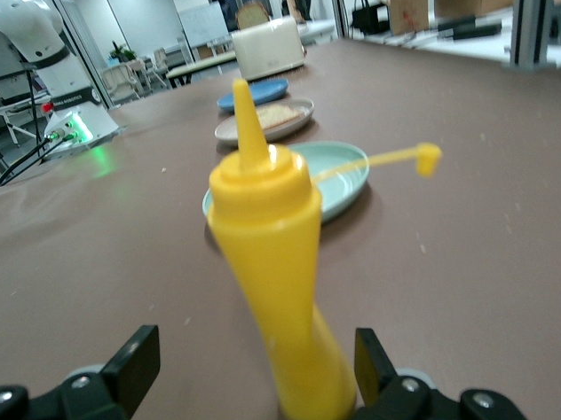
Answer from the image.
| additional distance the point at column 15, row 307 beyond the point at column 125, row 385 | 25 centimeters |
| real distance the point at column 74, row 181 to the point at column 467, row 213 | 75 centimeters |
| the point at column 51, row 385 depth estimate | 26 centimeters |
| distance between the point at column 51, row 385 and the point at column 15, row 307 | 16 centimeters |
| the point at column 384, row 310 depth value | 24 centimeters |
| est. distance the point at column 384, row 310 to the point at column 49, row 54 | 106 centimeters |
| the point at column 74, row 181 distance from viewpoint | 73 centimeters |
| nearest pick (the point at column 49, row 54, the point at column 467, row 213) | The point at column 467, row 213 |
